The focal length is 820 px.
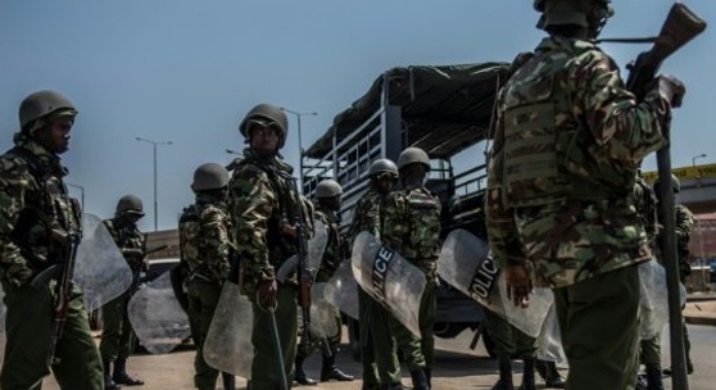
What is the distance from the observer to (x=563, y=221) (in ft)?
9.68

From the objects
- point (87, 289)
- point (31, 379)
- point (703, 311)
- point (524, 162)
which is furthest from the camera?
point (703, 311)

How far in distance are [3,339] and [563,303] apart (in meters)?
3.87

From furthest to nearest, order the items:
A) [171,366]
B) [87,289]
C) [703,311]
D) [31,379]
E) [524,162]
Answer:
[703,311] → [171,366] → [87,289] → [31,379] → [524,162]

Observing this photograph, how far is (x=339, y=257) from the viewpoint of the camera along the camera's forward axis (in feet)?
29.7

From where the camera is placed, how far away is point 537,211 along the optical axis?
10.1 feet

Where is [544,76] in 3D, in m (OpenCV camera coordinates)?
(0.70, -0.44, 3.03)

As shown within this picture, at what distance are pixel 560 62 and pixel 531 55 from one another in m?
0.26

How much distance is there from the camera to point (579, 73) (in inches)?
115

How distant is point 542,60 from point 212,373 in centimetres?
417

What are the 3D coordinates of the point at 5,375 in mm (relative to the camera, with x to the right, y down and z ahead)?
(-1826, 934, 4363)

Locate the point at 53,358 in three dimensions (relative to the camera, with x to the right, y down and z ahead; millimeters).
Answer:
(-1627, 873, 4484)

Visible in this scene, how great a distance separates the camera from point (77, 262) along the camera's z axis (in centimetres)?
595

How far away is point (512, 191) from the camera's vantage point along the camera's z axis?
312cm

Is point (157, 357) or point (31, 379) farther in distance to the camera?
point (157, 357)

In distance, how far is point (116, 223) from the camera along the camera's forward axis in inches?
376

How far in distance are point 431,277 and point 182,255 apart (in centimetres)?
221

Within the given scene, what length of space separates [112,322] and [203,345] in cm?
317

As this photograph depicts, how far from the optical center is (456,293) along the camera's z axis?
8992 mm

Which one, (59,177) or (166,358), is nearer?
(59,177)

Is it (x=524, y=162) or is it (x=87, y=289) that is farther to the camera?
(x=87, y=289)

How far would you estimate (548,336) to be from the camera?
6816mm

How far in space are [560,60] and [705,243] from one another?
68162 millimetres
